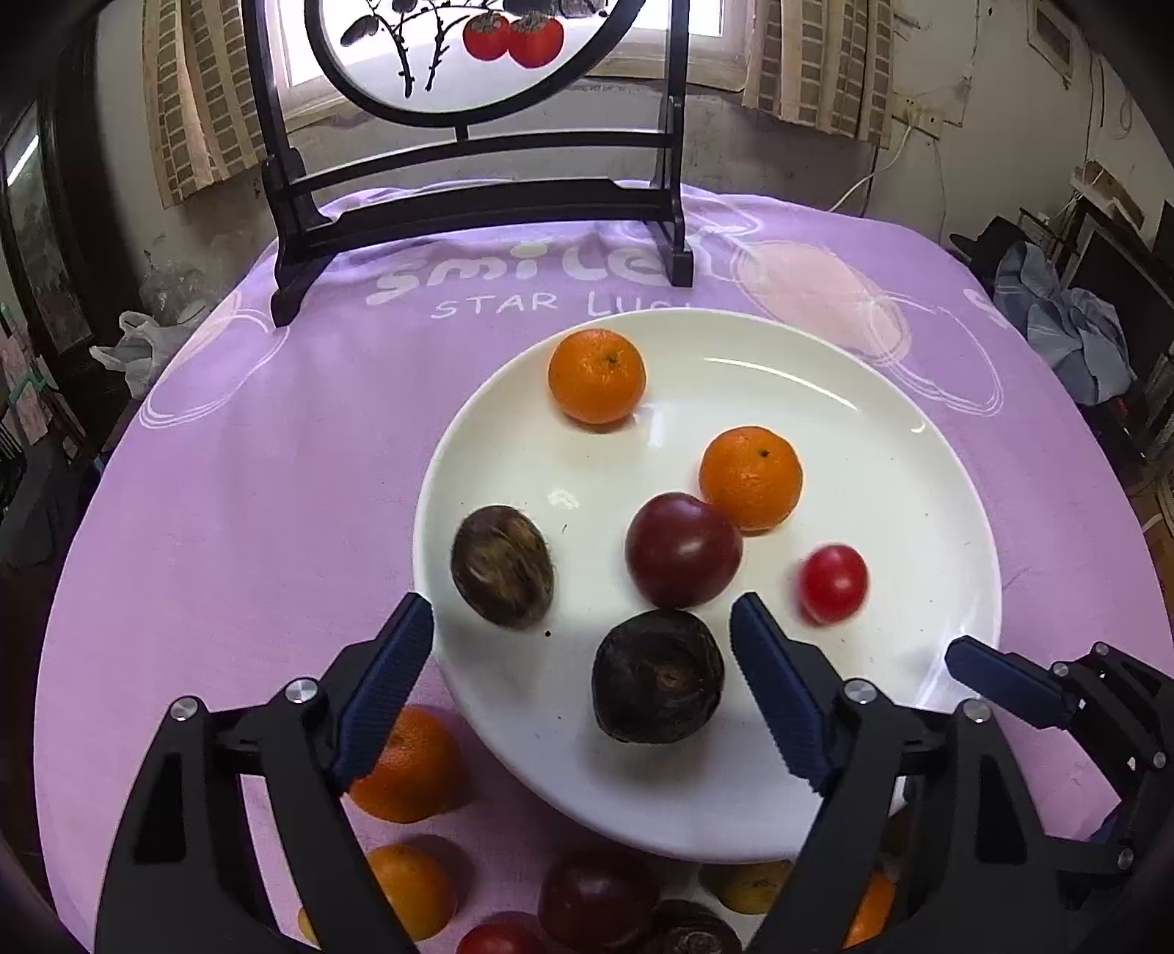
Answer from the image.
Input: i need the depth for the brown fruit @ (501, 566)
Measure in metres. Digits only.
Output: 0.150
Input: i need the depth for the dark wrinkled fruit @ (659, 677)
Measure in metres. Digits only.
Output: 0.128
Input: i need the depth for the purple-clothed tabletop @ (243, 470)
Measure in metres. Digits only.
Output: 0.207
Input: i need the depth for the white plate
Measure in metres. Digits only.
Output: 0.189
Input: Planning a pinch grasp on the brown fruit @ (501, 566): how wide is it (metres)? Digits only.
Output: 0.037
